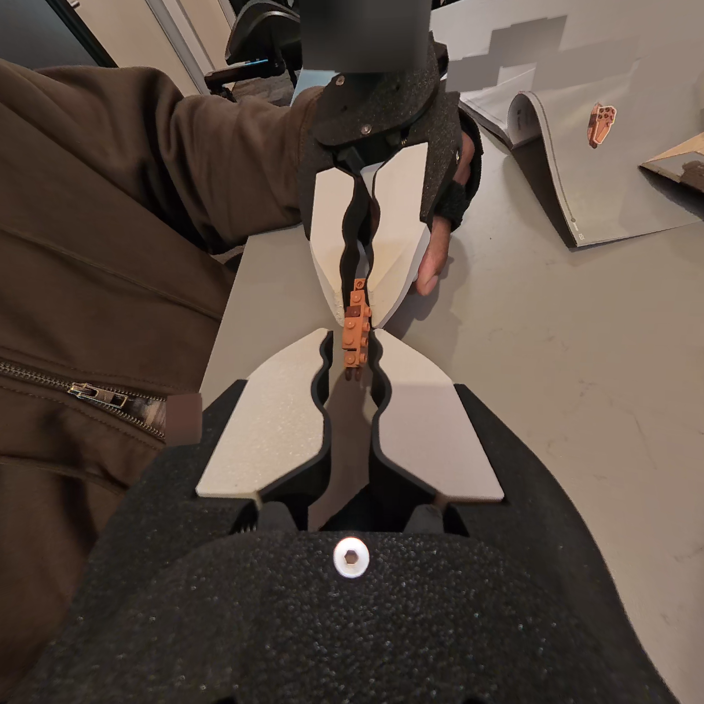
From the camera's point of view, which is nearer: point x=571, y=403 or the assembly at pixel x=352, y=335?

the assembly at pixel x=352, y=335

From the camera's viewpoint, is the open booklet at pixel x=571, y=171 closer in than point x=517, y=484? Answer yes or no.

no

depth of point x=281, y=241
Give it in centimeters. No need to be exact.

approximately 31 cm

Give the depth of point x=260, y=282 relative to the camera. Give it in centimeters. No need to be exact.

approximately 29 cm

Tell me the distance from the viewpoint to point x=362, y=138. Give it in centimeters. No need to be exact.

approximately 16 cm

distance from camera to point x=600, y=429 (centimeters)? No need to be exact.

approximately 16 cm

